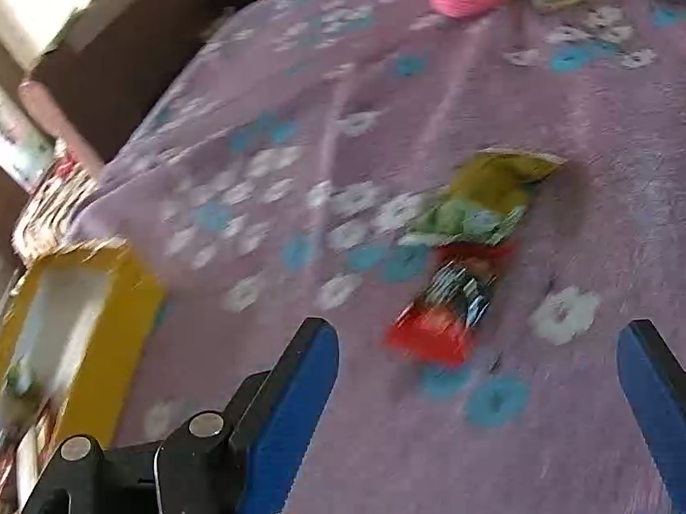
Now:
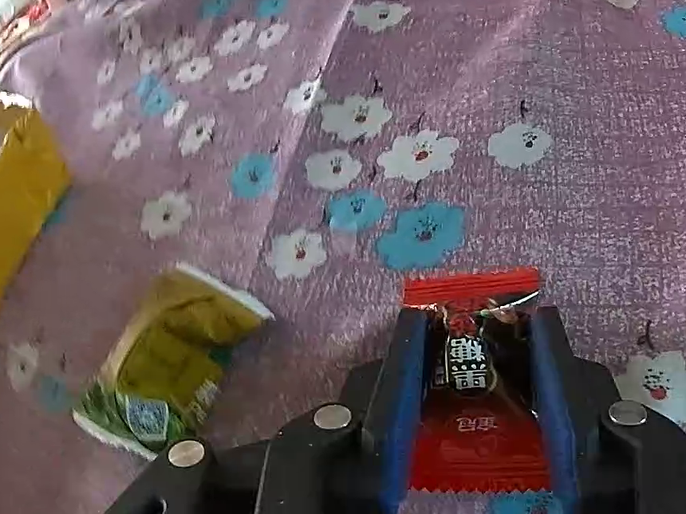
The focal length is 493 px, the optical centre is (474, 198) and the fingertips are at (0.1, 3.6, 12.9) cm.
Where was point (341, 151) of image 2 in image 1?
[349, 223]
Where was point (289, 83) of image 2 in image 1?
[307, 186]
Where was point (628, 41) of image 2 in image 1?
[525, 90]
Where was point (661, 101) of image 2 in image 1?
[550, 128]
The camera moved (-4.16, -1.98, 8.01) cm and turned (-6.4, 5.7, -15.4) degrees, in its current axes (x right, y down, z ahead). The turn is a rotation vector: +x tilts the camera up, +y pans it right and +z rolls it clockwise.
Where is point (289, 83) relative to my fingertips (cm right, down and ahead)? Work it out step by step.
In image 1: (307, 186)
Lens distortion: too large to triangulate
Depth by eye ~ 19.9 cm
Right of the camera ~ -8.0 cm
Down from the camera ~ -5.0 cm
Offset = (right, down, depth) - fingertips = (-8.0, -5.0, 19.9) - (0.1, 3.6, 12.9) = (-8.1, -8.6, 7.0) cm
Between the fingers? no
